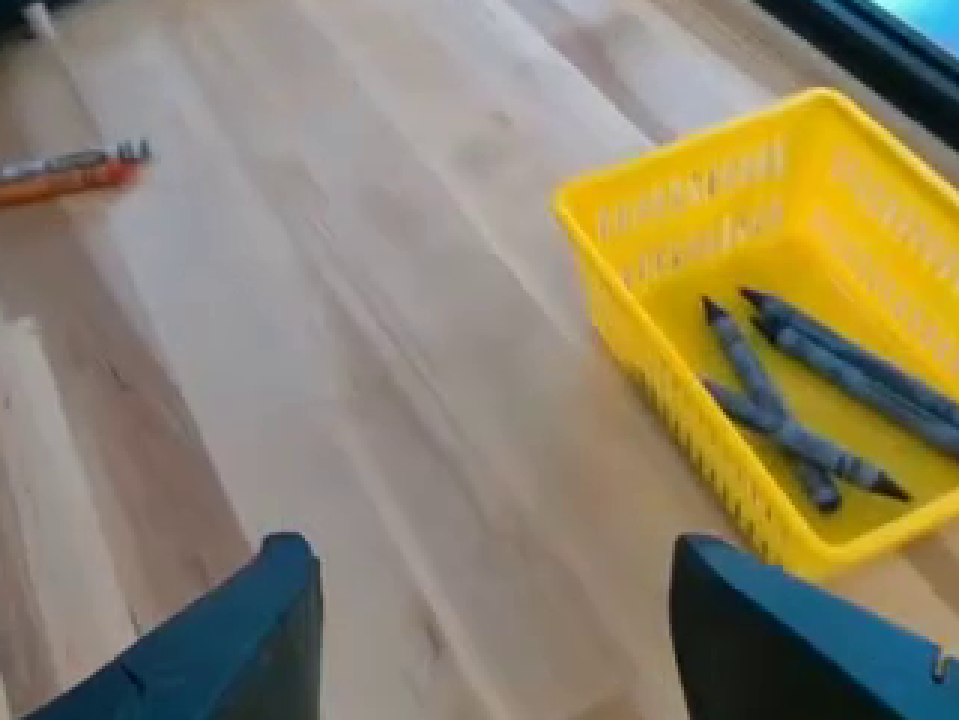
<question>how far left-right is the yellow bin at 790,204 relative to the hand</question>
<answer>Right 5.0 inches</answer>
<question>Does the stray crayon at 775,309 lie left or right of the jaws?</question>
<answer>Right</answer>
<question>Along the approach direction, how far must the gripper still advance to reach the yellow bin?</question>
<answer>10.6 inches</answer>
<question>how far in front of the tool tip is the stray crayon at 775,309, along the approach</question>
<answer>9.4 inches</answer>
